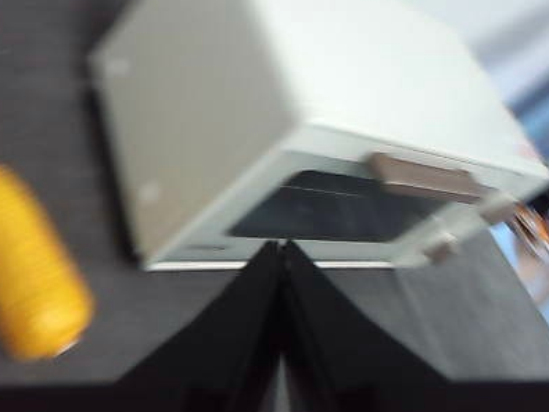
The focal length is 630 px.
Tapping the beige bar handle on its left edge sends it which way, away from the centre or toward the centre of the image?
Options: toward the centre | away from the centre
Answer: away from the centre
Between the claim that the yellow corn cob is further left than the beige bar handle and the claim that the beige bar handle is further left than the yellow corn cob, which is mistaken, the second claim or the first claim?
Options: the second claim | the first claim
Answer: the second claim
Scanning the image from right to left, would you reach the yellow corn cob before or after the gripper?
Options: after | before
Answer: after
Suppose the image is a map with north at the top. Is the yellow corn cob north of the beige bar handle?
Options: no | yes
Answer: no
